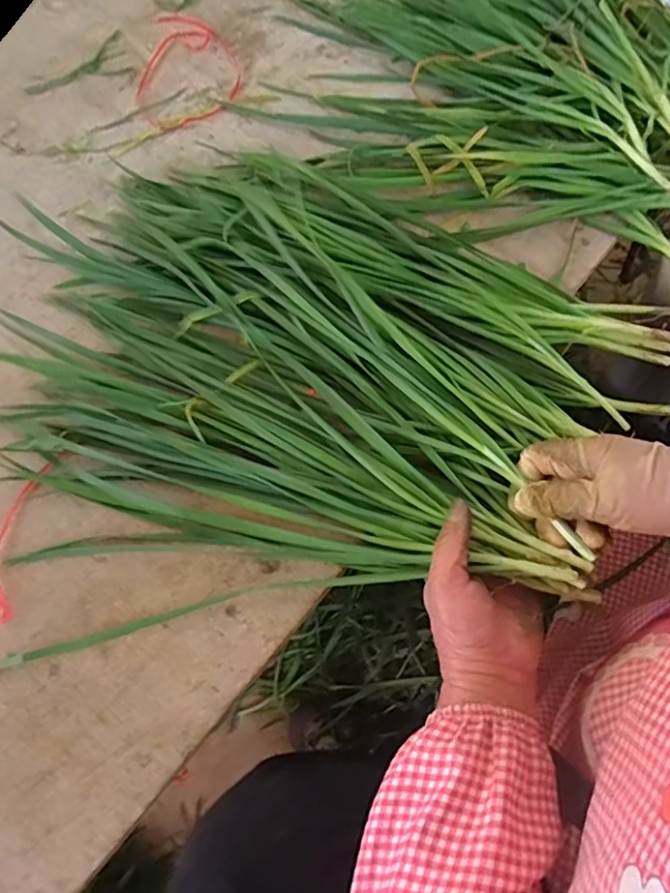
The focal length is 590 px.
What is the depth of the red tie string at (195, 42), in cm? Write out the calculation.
Edge pixels: (175, 11), (175, 131)
Actual span ≈ 11.2 cm
Apparent span = 131 − 11 = 120 px
Distance = focal length × actual span / apparent span = 590 × 11.2 / 120 = 55.1 cm
